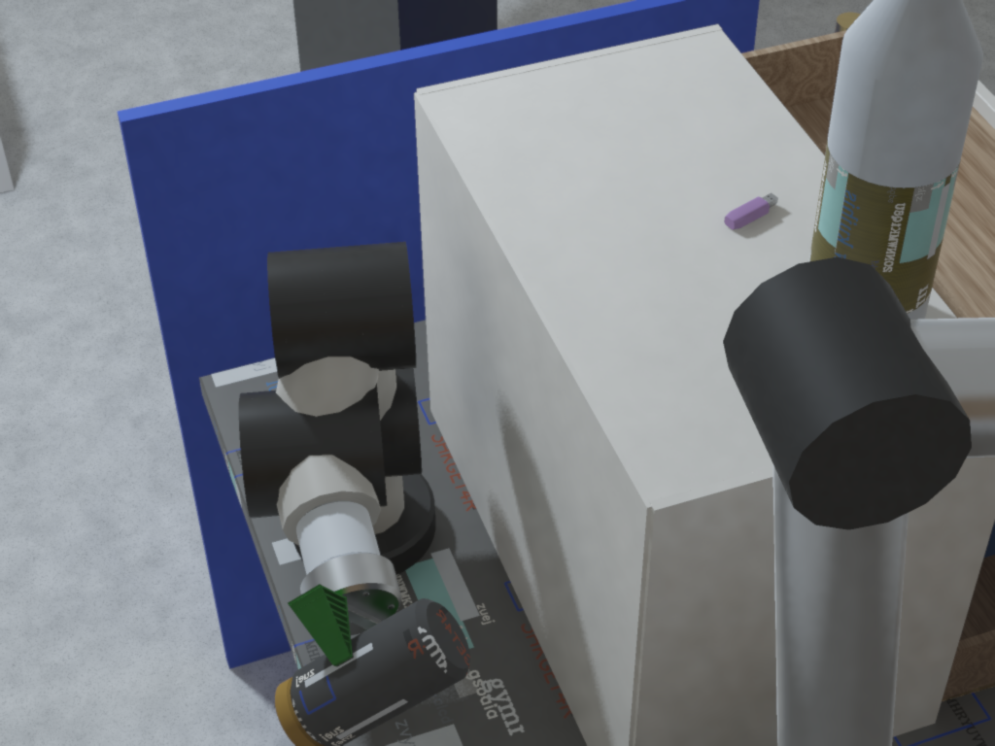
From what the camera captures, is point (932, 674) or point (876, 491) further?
point (932, 674)

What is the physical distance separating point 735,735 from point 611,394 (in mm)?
331

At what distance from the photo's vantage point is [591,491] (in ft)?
4.096

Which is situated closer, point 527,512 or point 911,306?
point 911,306

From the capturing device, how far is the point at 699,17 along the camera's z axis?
1.957 meters

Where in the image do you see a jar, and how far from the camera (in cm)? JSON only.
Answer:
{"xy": [374, 677], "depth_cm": 125.8}

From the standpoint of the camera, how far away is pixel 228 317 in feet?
6.584

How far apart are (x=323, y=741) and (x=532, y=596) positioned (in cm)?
28.7

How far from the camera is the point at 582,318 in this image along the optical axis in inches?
49.71

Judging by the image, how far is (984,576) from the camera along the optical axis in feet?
5.129

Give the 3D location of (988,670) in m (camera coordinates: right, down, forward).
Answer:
(0.417, 0.253, 1.466)

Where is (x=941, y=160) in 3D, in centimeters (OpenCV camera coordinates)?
(28.6, -13.7, 111.2)

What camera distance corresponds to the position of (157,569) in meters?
2.573

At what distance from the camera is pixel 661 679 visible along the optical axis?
49.96 inches

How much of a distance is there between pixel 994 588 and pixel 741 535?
1.550ft

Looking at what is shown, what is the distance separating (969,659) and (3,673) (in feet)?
4.898

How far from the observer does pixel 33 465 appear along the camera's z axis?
272.6 centimetres

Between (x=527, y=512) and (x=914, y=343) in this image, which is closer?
(x=914, y=343)
